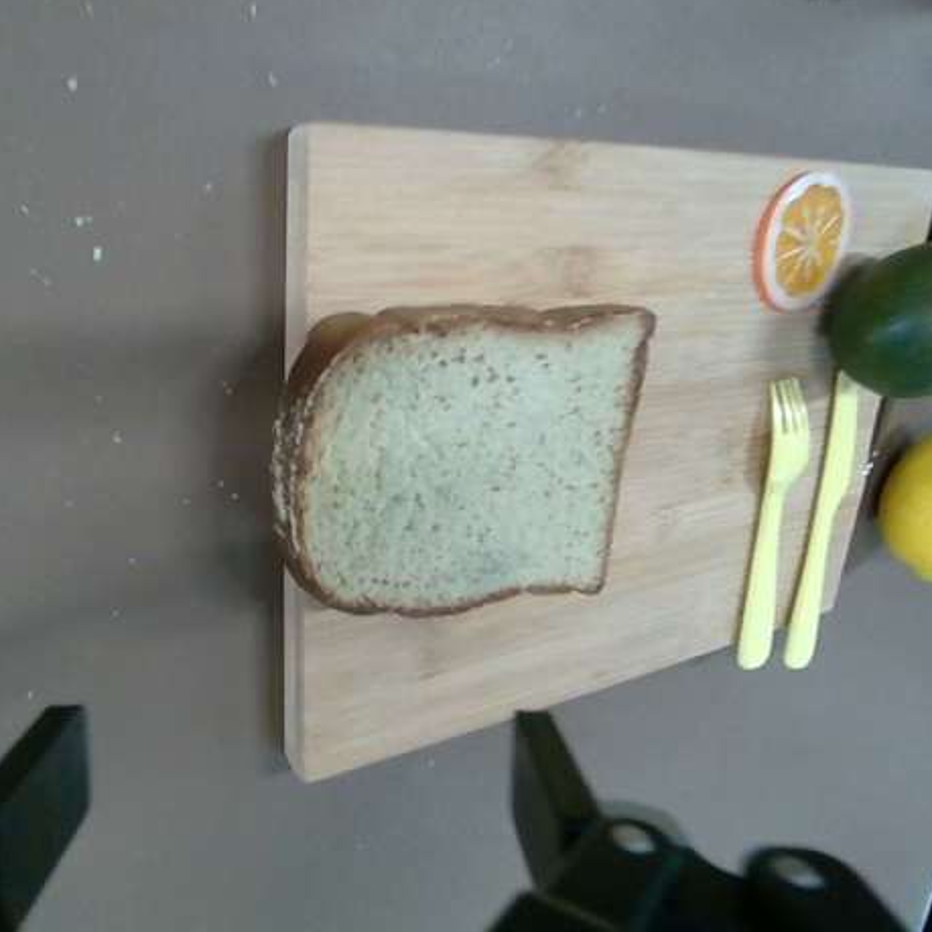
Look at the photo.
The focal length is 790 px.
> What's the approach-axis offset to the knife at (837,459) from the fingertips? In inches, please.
around 9.1 inches
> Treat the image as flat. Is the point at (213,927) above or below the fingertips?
below
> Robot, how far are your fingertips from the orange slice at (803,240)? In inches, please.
around 11.9 inches
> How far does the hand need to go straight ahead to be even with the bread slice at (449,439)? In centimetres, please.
around 10.6 centimetres
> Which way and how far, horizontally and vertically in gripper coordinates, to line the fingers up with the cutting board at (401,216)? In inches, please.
1.0 inches right; 4.8 inches up
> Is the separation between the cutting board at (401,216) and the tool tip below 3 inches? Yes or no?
no
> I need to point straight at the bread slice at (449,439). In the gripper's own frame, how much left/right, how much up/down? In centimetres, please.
4.2 centimetres right; 5.1 centimetres up
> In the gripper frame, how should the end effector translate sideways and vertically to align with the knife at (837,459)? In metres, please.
0.255 metres right; 0.027 metres up
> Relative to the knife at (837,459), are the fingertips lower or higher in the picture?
lower
